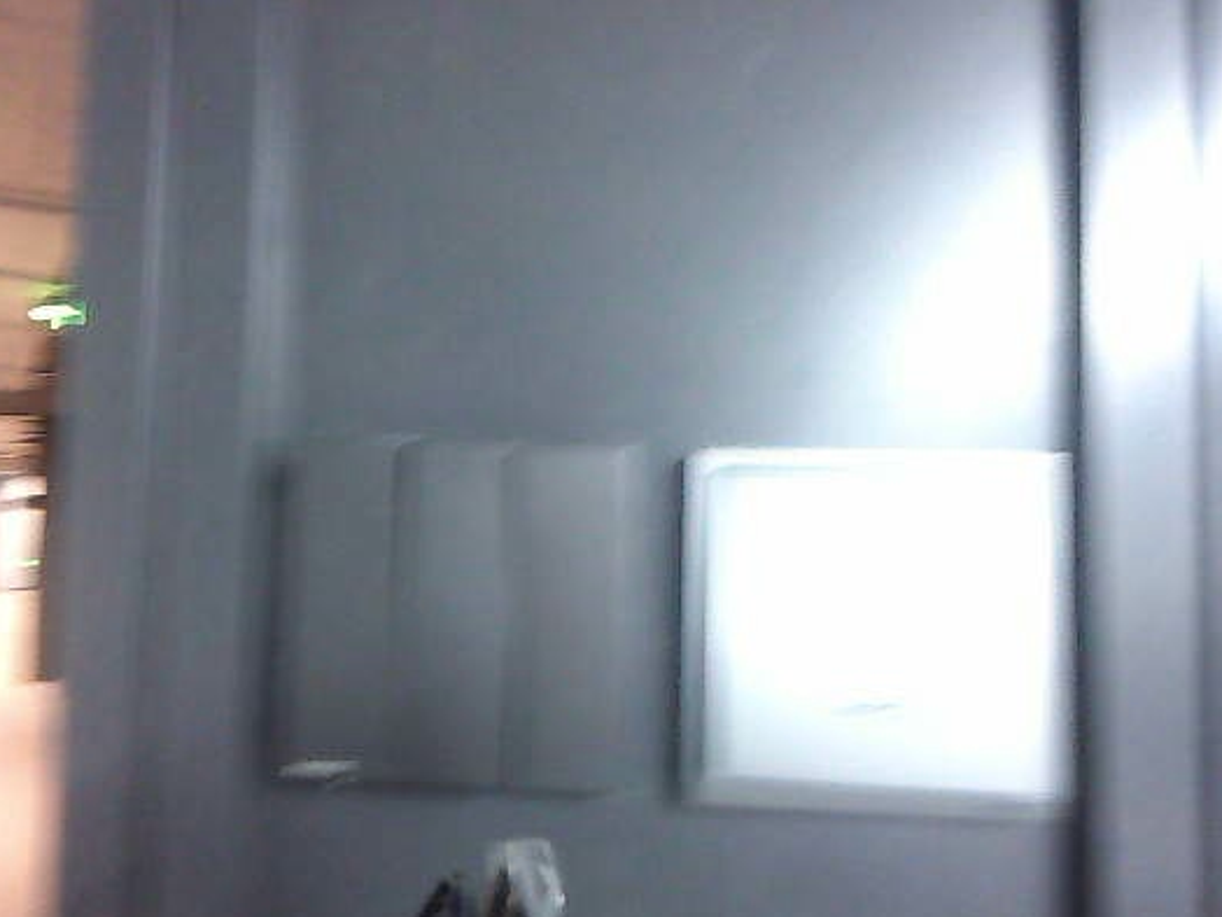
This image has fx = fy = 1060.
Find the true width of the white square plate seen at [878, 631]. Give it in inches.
4.4in.
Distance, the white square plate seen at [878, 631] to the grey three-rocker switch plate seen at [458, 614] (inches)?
4.8in.
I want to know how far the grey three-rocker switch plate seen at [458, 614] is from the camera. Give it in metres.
0.312m.
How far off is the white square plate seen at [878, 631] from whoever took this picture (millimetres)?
310mm.
